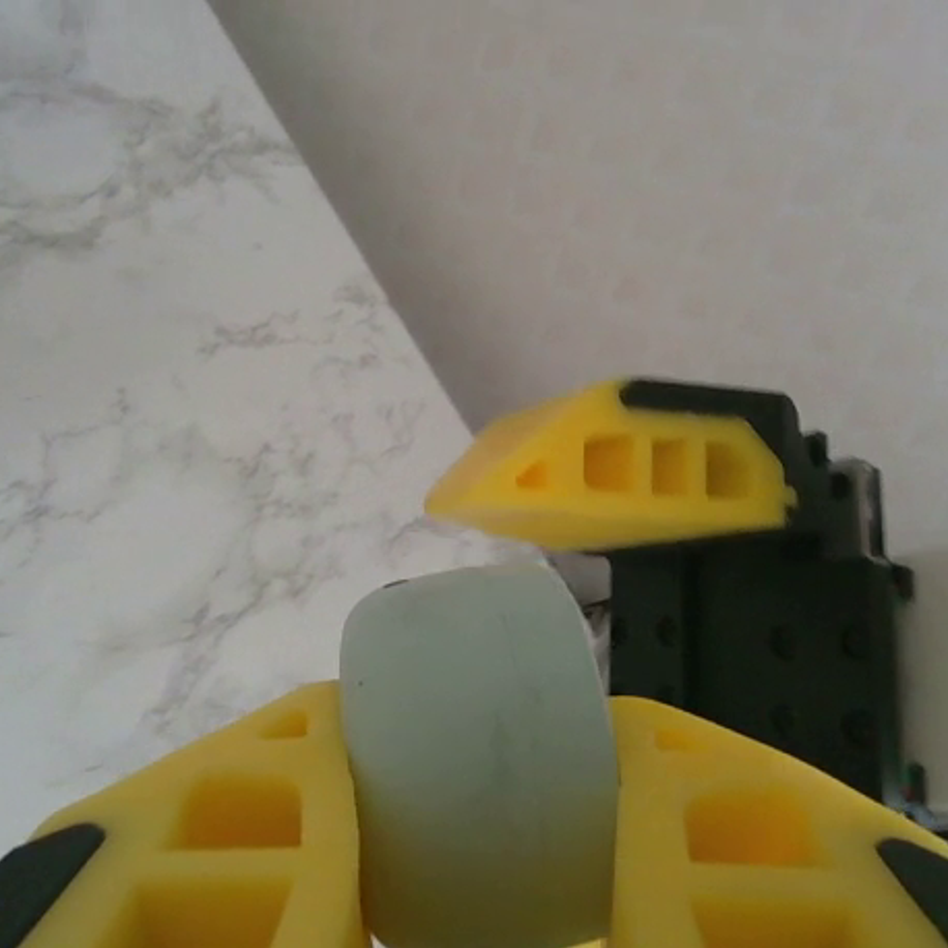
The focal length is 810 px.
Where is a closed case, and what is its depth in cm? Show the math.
Position in the image: (477, 766)
Edges: (354, 781), (613, 750)
Size in pixels = √((613 - 354)² + (781 - 750)²) = 261 px
True size ≈ 2.2 cm
Depth = focal length × true size / size in pixels = 810 × 2.2 / 261 = 6.8 cm
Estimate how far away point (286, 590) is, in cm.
46.6
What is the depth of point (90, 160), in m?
0.463
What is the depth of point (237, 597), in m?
0.438
